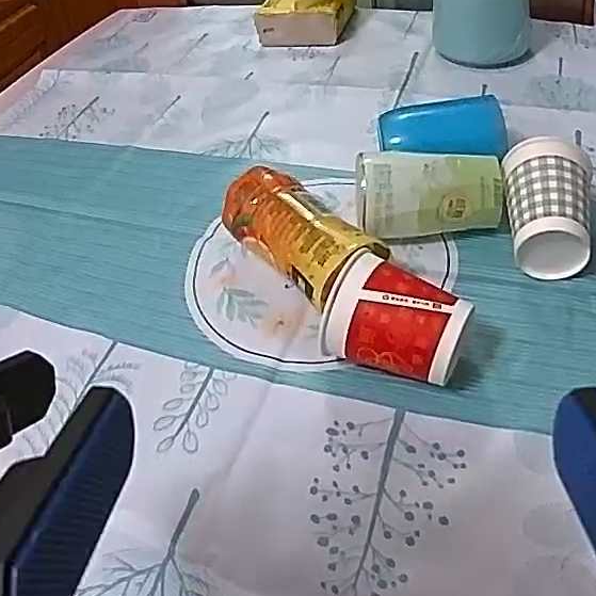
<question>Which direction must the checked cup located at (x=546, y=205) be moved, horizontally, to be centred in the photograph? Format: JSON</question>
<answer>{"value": "left"}</answer>
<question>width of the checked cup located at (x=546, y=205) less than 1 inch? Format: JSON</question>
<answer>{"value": false}</answer>
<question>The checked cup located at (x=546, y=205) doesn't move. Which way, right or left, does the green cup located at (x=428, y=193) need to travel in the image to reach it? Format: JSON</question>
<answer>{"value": "right"}</answer>
